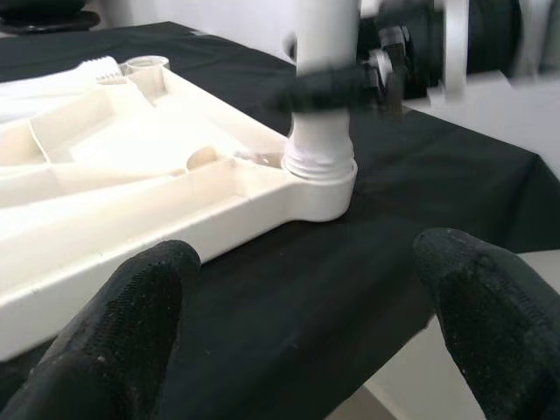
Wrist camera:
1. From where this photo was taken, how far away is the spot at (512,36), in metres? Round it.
Estimated at 0.16 metres.
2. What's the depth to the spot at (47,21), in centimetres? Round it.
I'd estimate 87 centimetres.
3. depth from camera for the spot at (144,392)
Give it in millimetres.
65 millimetres.
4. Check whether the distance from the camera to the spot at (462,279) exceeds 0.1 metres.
no
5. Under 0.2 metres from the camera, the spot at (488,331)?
yes
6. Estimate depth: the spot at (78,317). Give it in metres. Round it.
About 0.07 metres from the camera.
